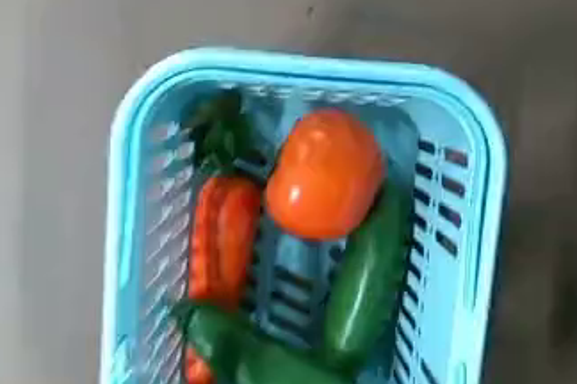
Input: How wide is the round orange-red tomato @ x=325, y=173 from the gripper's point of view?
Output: 6.8 cm or so.
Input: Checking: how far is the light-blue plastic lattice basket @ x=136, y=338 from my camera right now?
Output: That's 37.6 cm.
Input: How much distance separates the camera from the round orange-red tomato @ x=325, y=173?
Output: Approximately 41.9 cm.
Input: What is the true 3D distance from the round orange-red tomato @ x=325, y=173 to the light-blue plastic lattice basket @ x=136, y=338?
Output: Roughly 14.5 cm in a straight line.
